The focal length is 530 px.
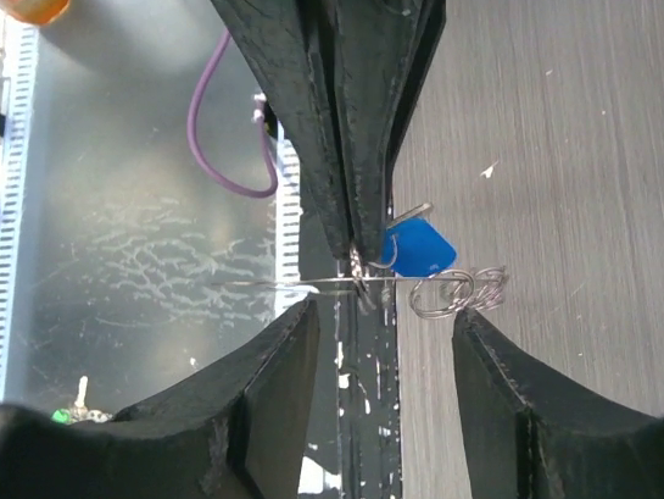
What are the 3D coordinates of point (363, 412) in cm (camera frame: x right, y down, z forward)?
(3.3, 16.0, 51.8)

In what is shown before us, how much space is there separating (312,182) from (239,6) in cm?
4.4

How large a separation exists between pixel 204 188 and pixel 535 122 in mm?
369

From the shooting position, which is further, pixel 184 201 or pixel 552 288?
pixel 184 201

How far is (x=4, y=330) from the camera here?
66.8 cm

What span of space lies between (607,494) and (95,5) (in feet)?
2.69

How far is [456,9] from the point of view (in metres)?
0.56

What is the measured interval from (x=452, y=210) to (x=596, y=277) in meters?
0.15

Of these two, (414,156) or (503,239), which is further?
(414,156)

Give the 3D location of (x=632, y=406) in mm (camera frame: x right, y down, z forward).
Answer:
(271, 142, 444)

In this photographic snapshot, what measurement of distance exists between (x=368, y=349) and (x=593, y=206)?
0.26 metres

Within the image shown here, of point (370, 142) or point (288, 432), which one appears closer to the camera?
point (288, 432)

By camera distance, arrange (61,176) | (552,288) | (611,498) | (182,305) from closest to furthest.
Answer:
(611,498)
(552,288)
(182,305)
(61,176)

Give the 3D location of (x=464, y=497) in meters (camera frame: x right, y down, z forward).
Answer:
(0.124, 0.230, 0.476)

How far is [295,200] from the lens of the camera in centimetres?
57.9

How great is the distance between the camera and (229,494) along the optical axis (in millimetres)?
67

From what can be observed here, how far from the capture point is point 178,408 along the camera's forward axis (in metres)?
0.08

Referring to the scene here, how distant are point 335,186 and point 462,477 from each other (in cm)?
43.2

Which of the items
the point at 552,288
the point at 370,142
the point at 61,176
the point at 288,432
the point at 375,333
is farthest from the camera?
the point at 61,176

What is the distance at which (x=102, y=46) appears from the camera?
699 mm

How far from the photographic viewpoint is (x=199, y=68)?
649 mm

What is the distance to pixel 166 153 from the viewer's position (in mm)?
641

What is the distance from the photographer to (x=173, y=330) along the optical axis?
1.958 feet
